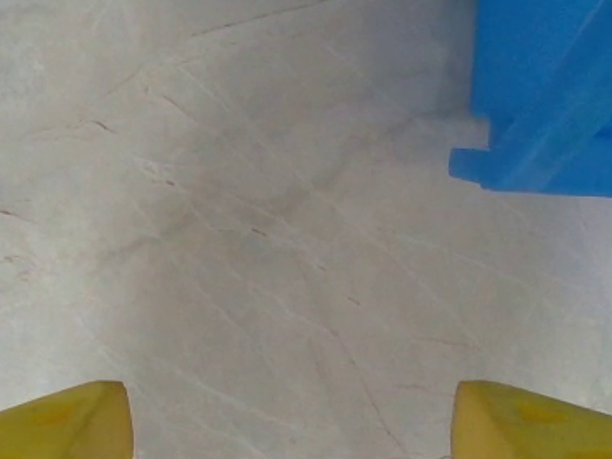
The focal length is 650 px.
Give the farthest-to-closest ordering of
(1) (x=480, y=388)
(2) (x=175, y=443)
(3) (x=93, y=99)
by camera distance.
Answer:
(2) (x=175, y=443)
(3) (x=93, y=99)
(1) (x=480, y=388)

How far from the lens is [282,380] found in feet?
0.72

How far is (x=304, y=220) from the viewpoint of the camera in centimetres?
21.1

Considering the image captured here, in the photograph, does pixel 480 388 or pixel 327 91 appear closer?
pixel 480 388

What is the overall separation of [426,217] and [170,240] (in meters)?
0.08

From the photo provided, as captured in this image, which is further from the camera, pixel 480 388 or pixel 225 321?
pixel 225 321

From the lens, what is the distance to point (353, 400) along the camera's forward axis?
0.22 meters

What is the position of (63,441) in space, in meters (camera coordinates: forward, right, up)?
(0.073, -0.027, -0.023)

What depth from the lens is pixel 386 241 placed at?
0.708 feet

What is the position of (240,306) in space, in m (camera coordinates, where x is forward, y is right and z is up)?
(0.214, -0.022, -0.025)

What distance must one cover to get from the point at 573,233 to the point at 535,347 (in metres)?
0.04

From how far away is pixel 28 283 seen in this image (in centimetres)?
20.5

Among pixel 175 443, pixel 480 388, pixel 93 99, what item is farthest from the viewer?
pixel 175 443

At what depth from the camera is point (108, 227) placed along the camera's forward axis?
0.672 feet

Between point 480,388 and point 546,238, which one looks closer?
point 480,388

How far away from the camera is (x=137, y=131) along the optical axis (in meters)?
0.20

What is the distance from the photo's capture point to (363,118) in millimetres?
208

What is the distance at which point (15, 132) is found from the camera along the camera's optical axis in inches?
7.74

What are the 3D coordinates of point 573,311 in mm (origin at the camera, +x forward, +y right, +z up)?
(227, 91, -28)

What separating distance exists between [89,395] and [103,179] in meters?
0.13

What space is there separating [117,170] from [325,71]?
0.07 metres

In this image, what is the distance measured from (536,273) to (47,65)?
0.570 ft

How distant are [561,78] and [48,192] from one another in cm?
15.1
